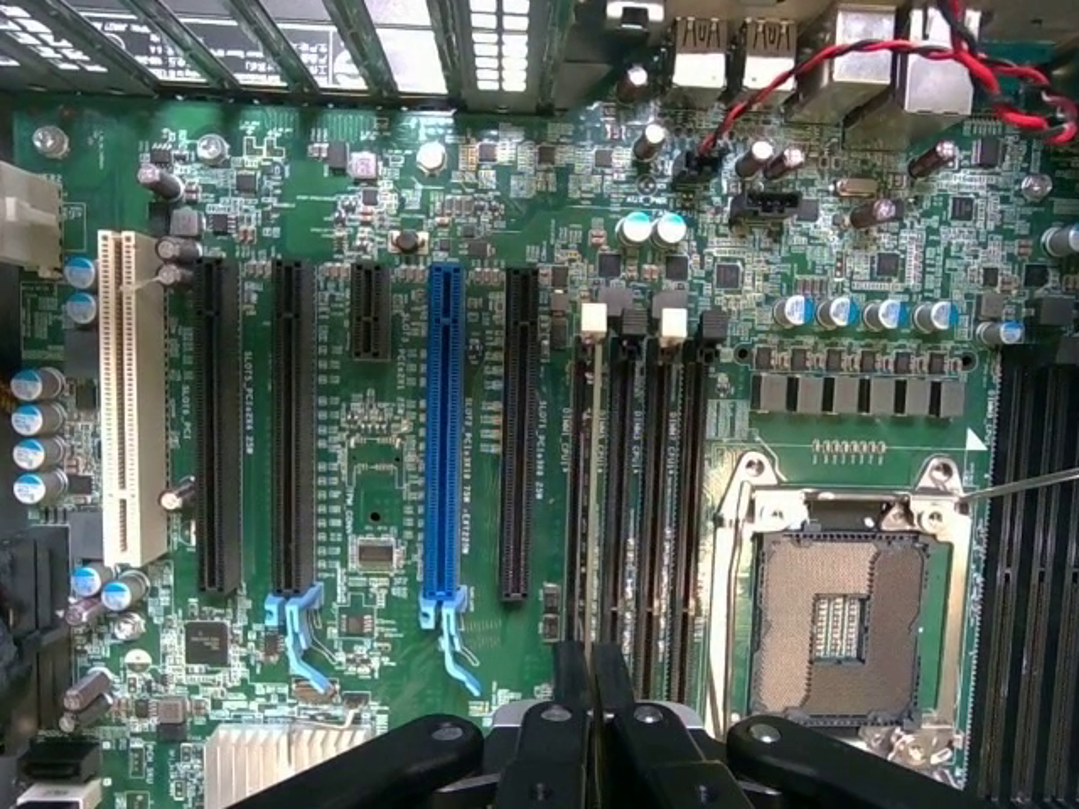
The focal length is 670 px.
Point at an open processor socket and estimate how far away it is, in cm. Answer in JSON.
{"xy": [843, 616], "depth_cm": 19.6}
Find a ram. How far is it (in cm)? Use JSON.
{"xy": [589, 506], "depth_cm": 18.9}
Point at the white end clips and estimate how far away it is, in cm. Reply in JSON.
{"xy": [592, 319], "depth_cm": 17.1}
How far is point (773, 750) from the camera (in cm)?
8.8
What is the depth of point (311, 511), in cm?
18.8
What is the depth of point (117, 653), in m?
0.189
